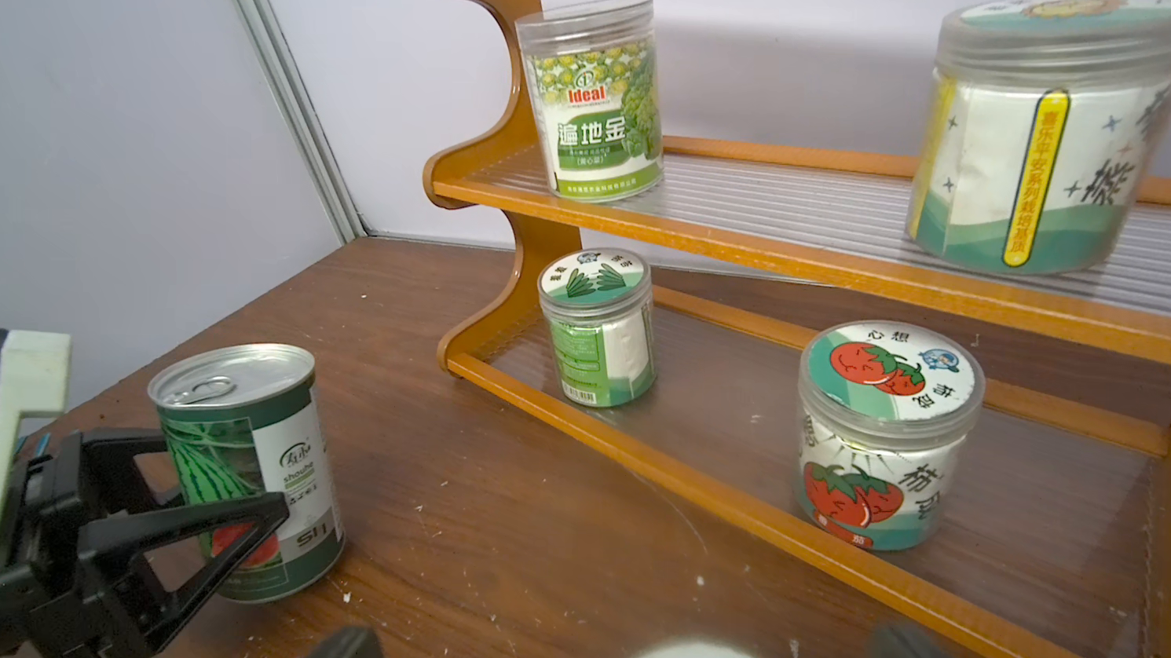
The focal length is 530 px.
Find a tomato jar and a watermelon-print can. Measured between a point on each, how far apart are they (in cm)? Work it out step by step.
Tomato jar: pixel (889, 381), depth: about 25.9 cm
Watermelon-print can: pixel (235, 400), depth: about 27.3 cm
Difference in the image plane: about 33.1 cm
Depth difference = 27.3 - 25.9 = 1.4 cm
Total distance = sqrt(difference in the image plane^2 + depth difference^2) = sqrt(33.1^2 + 1.4^2) = 33.1 cm
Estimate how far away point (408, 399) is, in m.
0.481
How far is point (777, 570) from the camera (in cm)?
30.7
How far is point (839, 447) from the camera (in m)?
0.265
